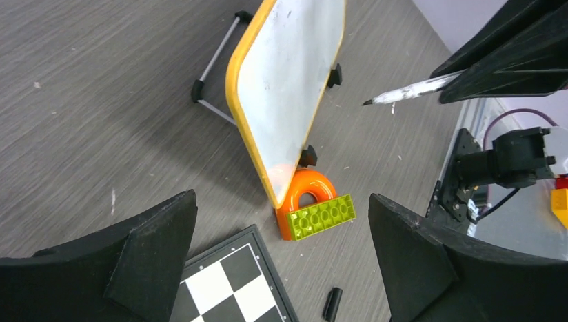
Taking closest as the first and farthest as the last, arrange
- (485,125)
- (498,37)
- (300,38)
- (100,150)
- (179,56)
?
(498,37) → (300,38) → (100,150) → (179,56) → (485,125)

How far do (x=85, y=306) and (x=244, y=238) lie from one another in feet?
0.815

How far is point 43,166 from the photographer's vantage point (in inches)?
10.06

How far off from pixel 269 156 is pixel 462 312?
0.624ft

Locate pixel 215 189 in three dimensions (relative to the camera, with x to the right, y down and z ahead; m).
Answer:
(-0.075, 0.032, 0.328)

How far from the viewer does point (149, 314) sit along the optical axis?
3.89 inches

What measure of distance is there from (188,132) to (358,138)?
25.5 centimetres

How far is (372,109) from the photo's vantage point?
1.611 feet

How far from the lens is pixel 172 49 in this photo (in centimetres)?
33.9

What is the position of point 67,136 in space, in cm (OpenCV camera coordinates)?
(-19.6, -2.2, 26.9)

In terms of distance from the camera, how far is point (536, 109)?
0.724m

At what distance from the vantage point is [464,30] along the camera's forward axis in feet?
2.138

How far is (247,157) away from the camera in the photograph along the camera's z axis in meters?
0.357

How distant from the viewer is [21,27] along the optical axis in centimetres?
27.0

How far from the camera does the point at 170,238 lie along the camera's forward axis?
4.55 inches

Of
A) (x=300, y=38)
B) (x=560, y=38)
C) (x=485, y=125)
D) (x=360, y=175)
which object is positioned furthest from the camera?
(x=485, y=125)

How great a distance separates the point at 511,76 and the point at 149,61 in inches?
12.91

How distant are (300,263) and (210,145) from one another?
0.581ft

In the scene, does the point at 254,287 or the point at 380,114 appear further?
the point at 380,114

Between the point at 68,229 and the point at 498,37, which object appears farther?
the point at 68,229

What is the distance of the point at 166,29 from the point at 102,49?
0.073 metres

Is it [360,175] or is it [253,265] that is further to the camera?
[360,175]

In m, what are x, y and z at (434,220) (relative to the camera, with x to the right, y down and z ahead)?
(0.259, 0.103, 0.506)
